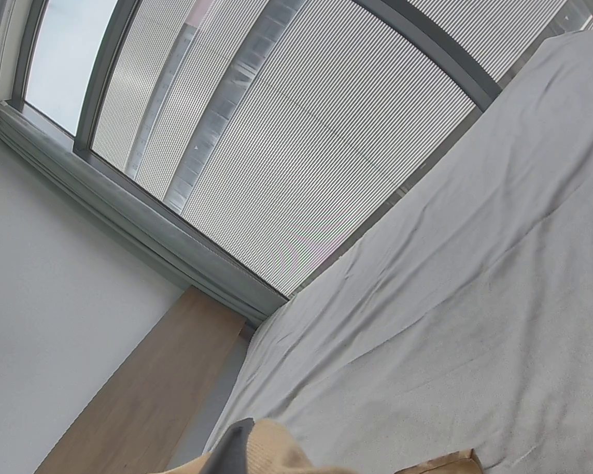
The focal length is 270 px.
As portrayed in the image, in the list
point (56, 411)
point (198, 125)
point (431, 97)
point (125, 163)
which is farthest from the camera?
point (125, 163)

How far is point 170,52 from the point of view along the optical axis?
114.3 centimetres

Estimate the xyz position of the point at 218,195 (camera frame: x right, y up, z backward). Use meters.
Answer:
(-0.411, 0.232, -1.402)

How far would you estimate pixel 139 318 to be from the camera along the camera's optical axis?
3.857 feet

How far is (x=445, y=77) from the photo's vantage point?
1.01 metres

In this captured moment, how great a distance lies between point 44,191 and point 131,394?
1.48 meters

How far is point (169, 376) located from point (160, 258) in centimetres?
68.4

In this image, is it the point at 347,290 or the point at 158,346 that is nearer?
the point at 347,290

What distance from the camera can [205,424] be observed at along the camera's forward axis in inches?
36.25

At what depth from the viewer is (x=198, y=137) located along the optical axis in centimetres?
130.1

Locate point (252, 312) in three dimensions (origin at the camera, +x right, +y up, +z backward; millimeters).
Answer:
(-246, -427, -1468)

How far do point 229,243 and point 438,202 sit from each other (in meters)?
1.09

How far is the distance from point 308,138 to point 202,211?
0.70 meters

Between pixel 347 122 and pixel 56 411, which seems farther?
pixel 347 122

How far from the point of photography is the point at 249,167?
1.32 metres

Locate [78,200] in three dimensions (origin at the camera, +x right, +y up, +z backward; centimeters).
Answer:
(-131.5, 27.8, -133.1)

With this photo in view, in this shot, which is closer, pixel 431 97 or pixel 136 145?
pixel 431 97

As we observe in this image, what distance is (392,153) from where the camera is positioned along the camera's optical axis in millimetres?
1174

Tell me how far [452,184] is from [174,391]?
1300mm

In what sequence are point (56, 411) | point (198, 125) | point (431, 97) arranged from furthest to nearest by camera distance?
1. point (198, 125)
2. point (431, 97)
3. point (56, 411)

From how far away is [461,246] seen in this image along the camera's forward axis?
54.6 cm

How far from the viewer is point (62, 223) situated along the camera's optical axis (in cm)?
125.8

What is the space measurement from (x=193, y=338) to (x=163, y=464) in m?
0.62
